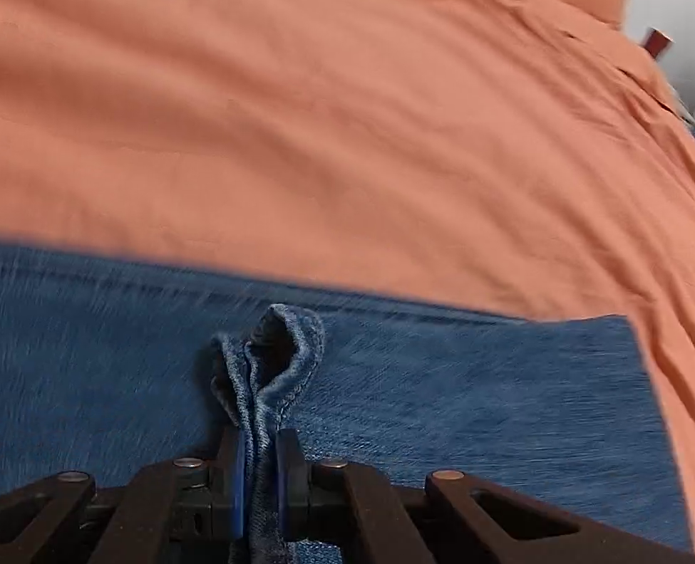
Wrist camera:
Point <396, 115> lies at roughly 34 centimetres from the camera.
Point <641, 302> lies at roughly 36 centimetres from the camera.
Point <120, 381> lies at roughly 17 centimetres from the camera.
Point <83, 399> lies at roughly 16 centimetres from the camera.
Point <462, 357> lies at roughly 24 centimetres from the camera.
